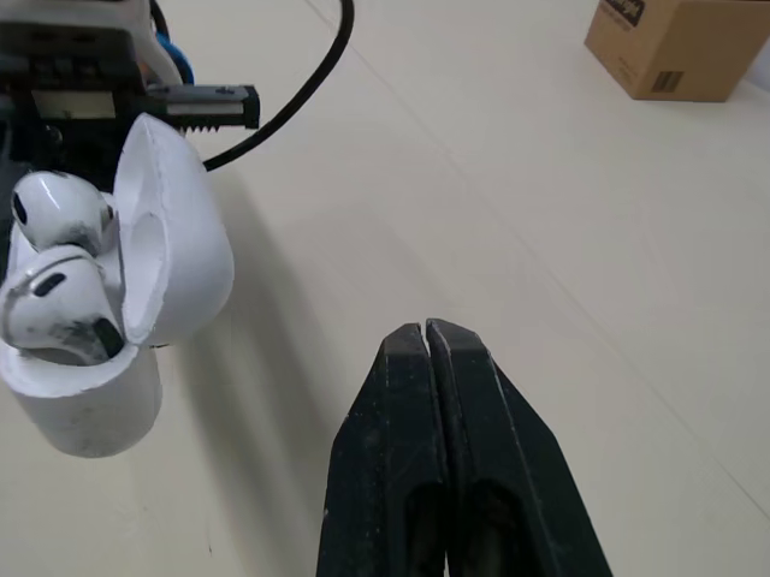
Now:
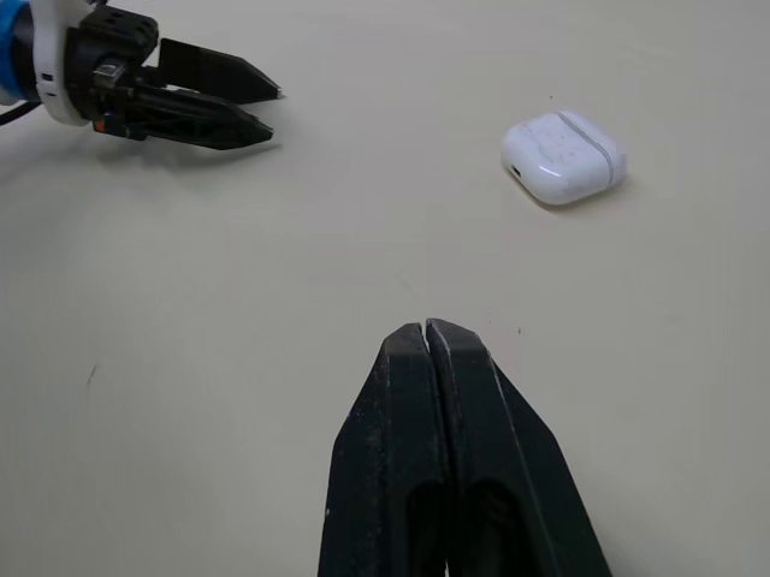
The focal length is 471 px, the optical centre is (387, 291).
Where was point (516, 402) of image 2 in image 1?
on the gripper
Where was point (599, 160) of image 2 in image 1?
hidden
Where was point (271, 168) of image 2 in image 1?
hidden
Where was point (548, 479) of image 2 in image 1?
on the gripper
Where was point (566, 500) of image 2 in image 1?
on the gripper
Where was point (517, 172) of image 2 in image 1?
hidden
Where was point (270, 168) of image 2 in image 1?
hidden
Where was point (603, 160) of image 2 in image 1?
hidden
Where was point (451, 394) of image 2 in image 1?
on the gripper
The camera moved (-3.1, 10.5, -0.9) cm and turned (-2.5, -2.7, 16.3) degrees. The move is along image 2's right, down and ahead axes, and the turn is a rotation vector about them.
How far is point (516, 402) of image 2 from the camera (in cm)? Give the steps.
Match in image 1: it moves with the camera, so can't triangulate
Depth by eye ≈ 7.0 cm
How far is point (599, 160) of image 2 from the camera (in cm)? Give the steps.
Match in image 1: hidden, so can't triangulate
Depth by eye ≈ 21.9 cm
